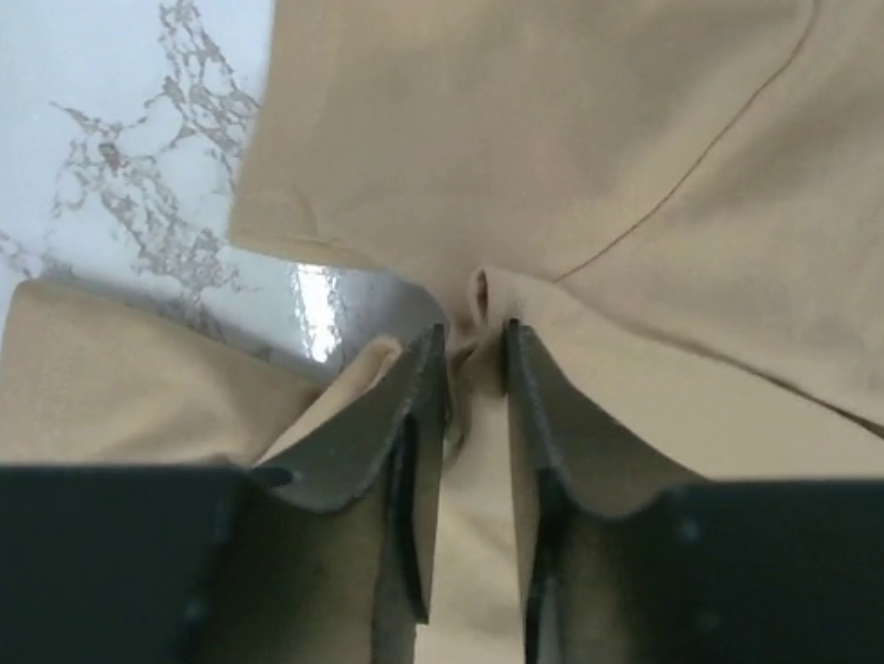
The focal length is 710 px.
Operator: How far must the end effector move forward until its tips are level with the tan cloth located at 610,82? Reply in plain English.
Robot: 10 centimeters forward.
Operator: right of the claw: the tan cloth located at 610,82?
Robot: Yes
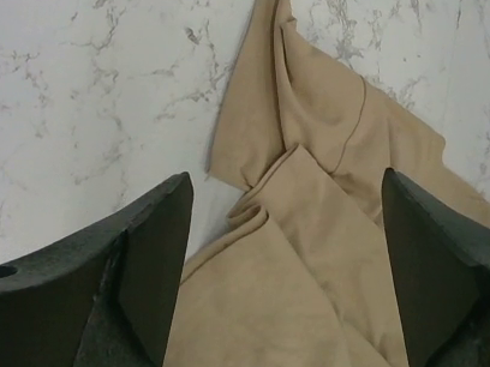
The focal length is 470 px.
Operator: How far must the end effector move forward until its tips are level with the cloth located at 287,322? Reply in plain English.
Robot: 4 centimeters forward.
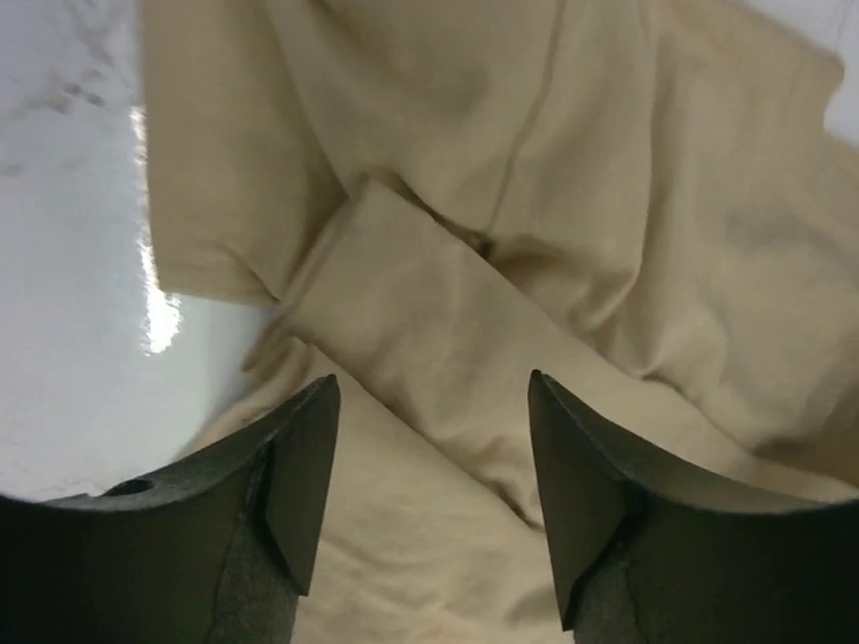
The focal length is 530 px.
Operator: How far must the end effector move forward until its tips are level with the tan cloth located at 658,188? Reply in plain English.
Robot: 10 centimeters forward.
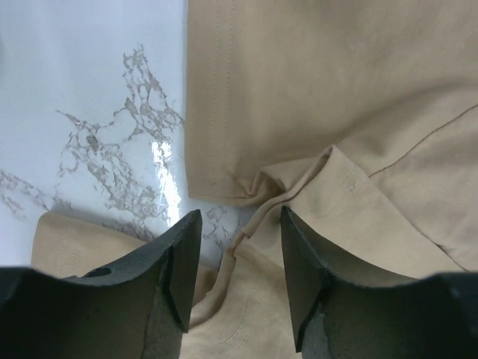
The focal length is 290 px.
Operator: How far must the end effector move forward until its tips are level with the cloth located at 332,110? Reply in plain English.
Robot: 5 centimeters forward.
